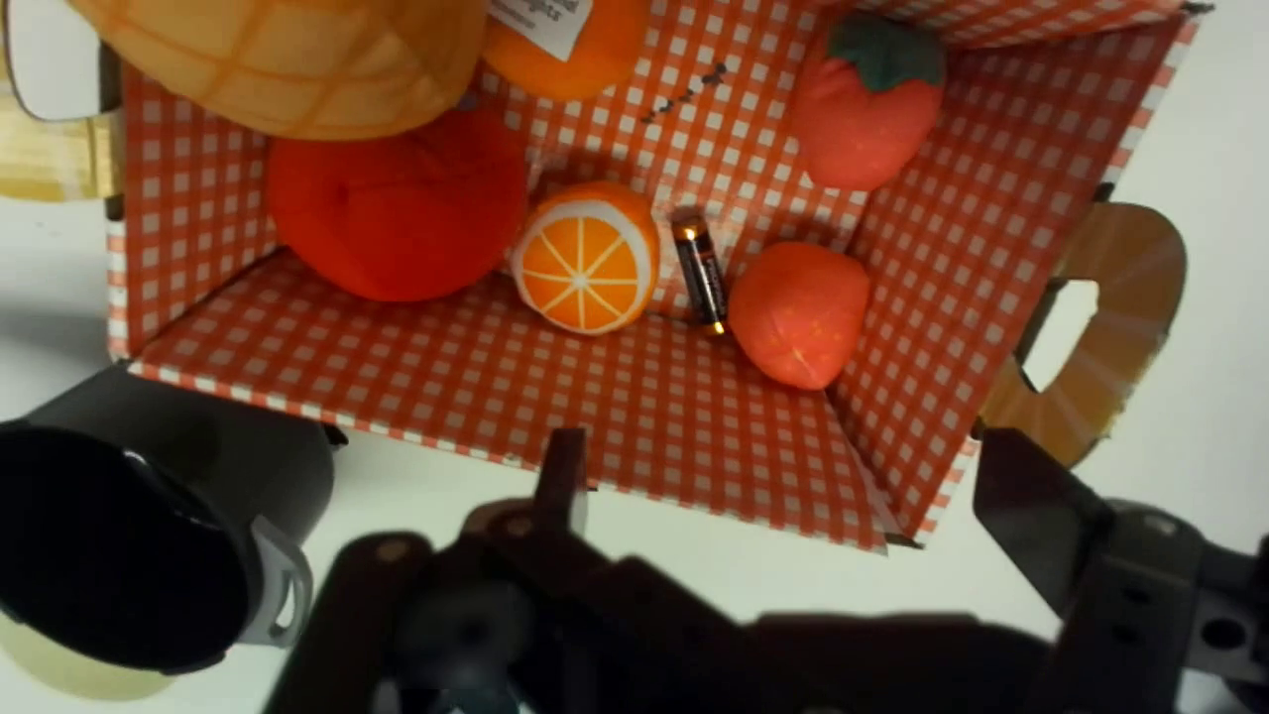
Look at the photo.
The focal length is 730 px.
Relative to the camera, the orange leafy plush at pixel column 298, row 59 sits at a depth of 15 centimetres.
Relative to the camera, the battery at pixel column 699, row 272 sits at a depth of 29 centimetres.
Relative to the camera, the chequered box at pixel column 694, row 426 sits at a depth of 27 centimetres.
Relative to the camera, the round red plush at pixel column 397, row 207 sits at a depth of 22 centimetres.
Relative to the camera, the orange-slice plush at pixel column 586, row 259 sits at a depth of 26 centimetres.
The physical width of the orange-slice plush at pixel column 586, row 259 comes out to 5 centimetres.
